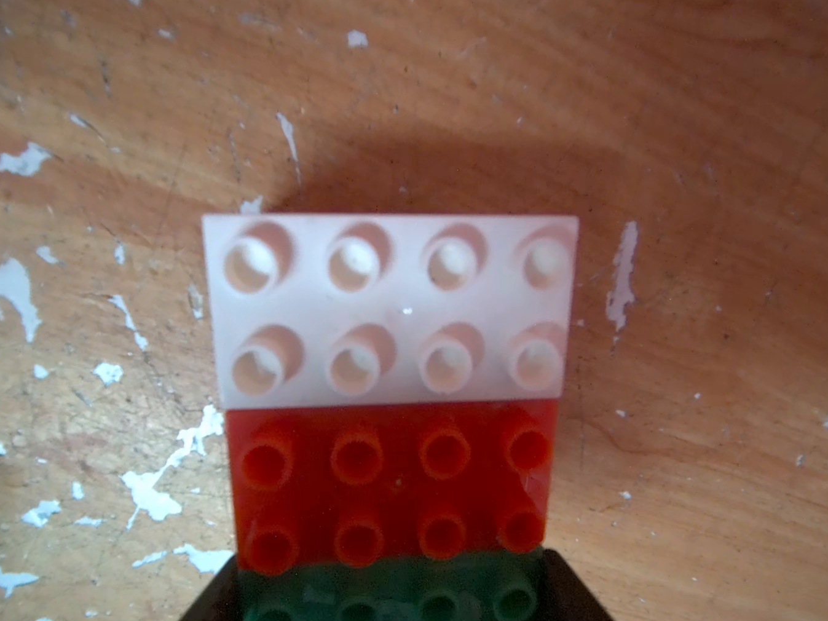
Per the wrist feed, pointing the jaws at the white studded plastic brick located at (391, 305) needs a move up.
